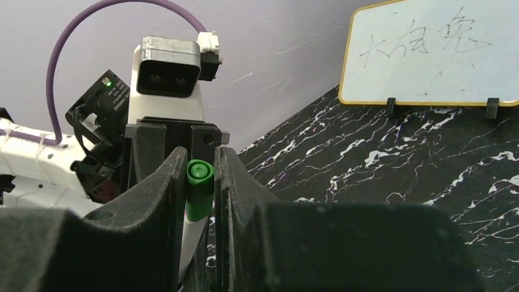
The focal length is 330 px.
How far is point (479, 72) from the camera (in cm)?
49.5
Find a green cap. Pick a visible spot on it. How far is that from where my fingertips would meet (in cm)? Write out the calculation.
Where the fingertips would meet: pixel (201, 153), depth ≈ 14.9 cm
Green cap: pixel (199, 191), depth ≈ 12.5 cm
Forward = object depth - fingertip depth = 12.5 - 14.9 = -2.4 cm
Right of the fingertips ≈ 0.0 cm
Down from the fingertips ≈ 1.2 cm
Total distance = √(forward² + right² + down²) = √((-2.4)² + 0.0² + 1.2²) = 2.7 cm
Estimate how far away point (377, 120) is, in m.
0.619
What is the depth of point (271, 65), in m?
0.763
